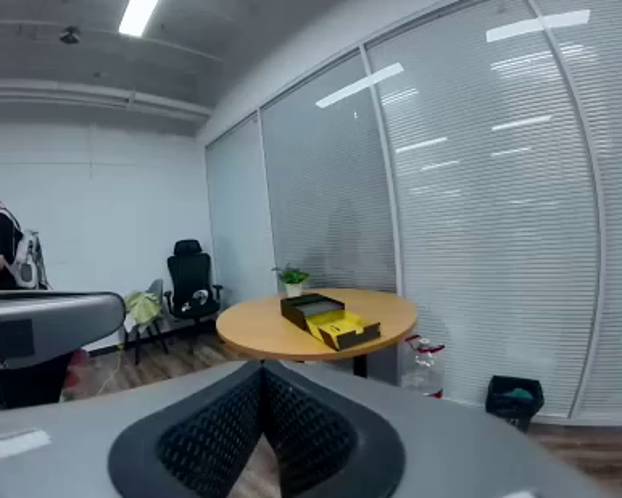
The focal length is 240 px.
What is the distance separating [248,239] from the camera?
2364mm

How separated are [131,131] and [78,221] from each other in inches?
48.61

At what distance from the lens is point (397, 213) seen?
1488mm

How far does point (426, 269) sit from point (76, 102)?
325.4cm

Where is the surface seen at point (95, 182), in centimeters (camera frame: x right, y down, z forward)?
(-225.7, -69.3, 191.0)

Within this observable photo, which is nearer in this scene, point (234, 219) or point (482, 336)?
point (482, 336)

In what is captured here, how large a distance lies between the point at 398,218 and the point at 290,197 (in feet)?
2.94

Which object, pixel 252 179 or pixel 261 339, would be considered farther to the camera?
pixel 252 179

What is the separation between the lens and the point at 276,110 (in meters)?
1.98

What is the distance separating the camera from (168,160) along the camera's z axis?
2.53 meters

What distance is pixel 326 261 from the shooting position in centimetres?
184.8

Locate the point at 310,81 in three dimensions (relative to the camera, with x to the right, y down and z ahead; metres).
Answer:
(0.036, -1.349, 1.734)

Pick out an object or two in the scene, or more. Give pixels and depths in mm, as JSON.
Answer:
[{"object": "box", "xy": [310, 305], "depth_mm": 1119}]

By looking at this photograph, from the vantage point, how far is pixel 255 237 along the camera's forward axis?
2304 millimetres

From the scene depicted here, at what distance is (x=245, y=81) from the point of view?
2.16m

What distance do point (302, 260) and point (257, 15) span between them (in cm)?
263.7

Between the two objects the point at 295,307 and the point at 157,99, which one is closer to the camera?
the point at 295,307

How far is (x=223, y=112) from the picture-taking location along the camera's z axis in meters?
2.44
